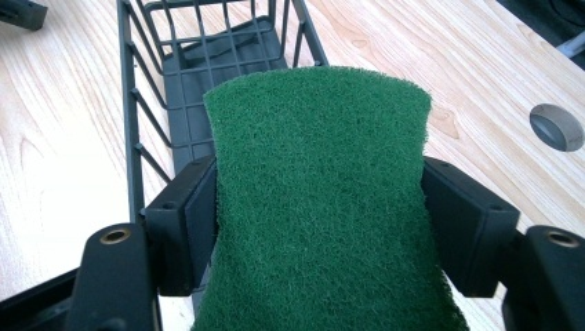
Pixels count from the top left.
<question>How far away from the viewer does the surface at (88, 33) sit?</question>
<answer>262 millimetres.</answer>
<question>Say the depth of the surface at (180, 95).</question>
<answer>219 millimetres.</answer>
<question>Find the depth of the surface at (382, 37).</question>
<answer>291 millimetres.</answer>
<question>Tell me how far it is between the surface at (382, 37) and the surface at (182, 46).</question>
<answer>186 millimetres.</answer>
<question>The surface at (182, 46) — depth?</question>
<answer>241 millimetres.</answer>
